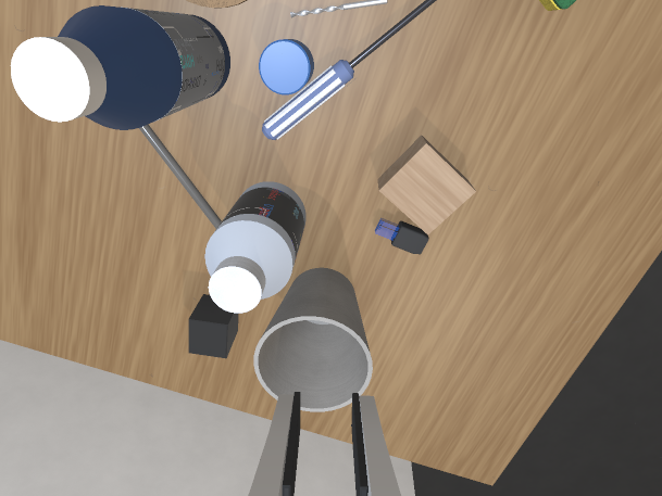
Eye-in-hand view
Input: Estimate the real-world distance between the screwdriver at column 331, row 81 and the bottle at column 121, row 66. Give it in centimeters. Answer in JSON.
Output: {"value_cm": 15}
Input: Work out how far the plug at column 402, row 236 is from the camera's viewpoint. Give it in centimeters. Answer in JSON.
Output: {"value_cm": 35}
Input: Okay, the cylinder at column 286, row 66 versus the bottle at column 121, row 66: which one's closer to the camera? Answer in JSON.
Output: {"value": "bottle"}
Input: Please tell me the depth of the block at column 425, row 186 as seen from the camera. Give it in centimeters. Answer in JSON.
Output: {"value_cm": 32}
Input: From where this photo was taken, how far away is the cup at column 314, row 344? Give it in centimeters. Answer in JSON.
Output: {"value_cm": 38}
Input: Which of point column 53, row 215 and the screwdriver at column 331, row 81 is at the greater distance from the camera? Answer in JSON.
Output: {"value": "point column 53, row 215"}
